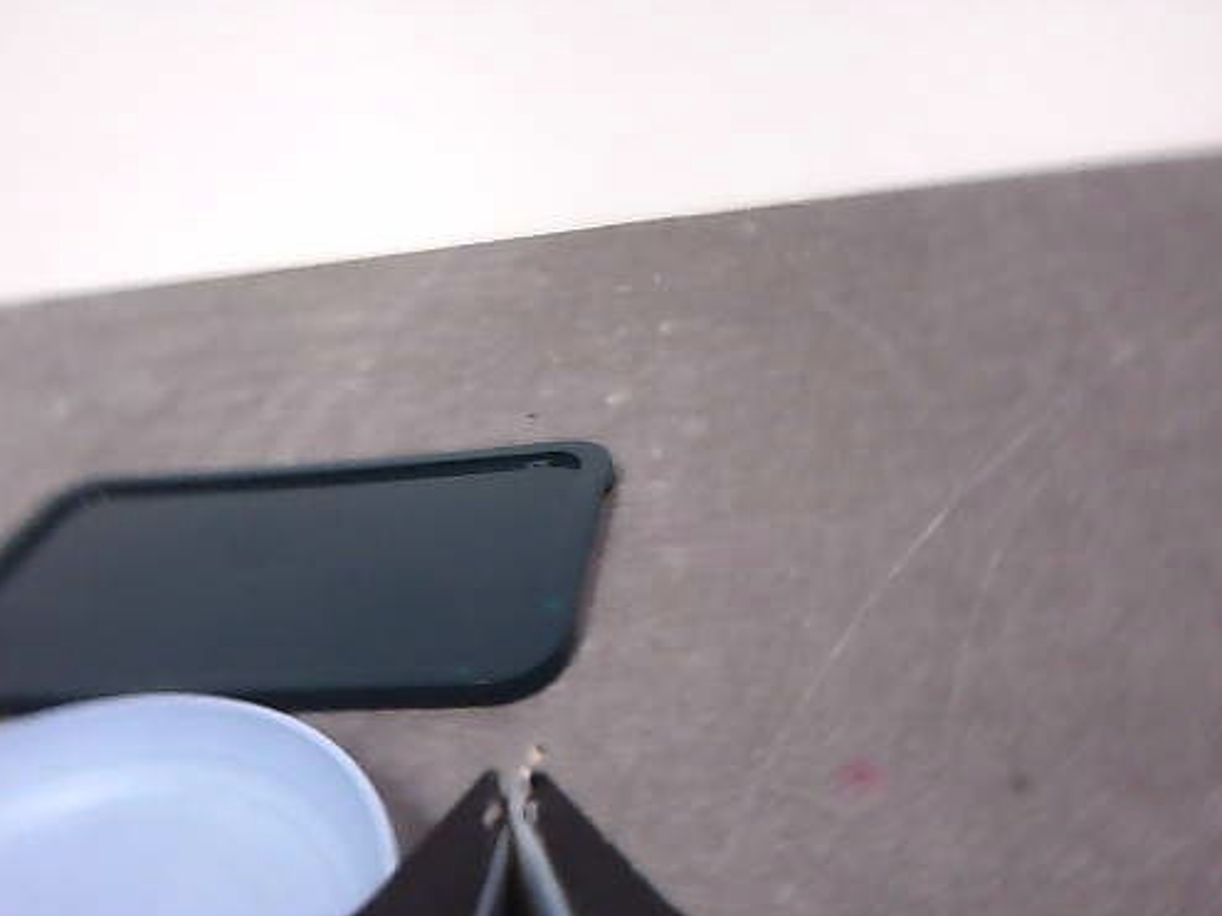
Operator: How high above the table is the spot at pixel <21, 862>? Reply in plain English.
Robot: Relative to the table, the height of the spot at pixel <21, 862> is 0.000 m.
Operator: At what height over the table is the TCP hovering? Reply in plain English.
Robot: The fingertips are 0.126 m off the table.
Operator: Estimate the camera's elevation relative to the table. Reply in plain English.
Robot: The camera is 0.217 m above the table.
